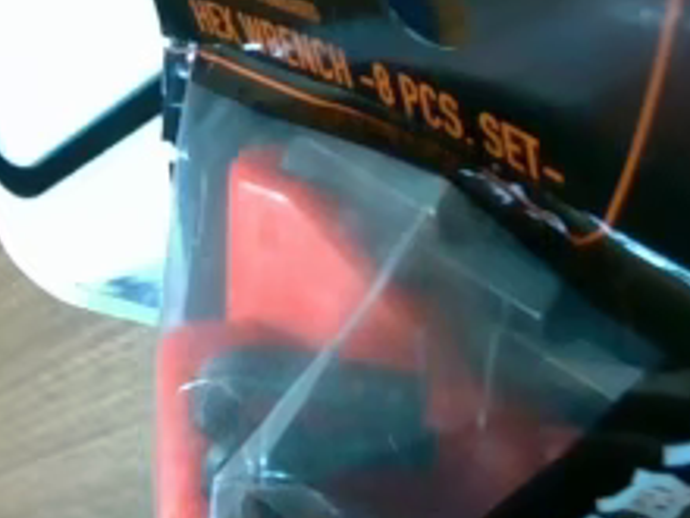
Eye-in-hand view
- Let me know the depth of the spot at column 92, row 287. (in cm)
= 20.5
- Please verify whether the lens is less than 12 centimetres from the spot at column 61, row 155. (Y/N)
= N
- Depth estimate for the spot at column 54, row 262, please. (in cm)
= 20.1
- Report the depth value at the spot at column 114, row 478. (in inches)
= 11.0
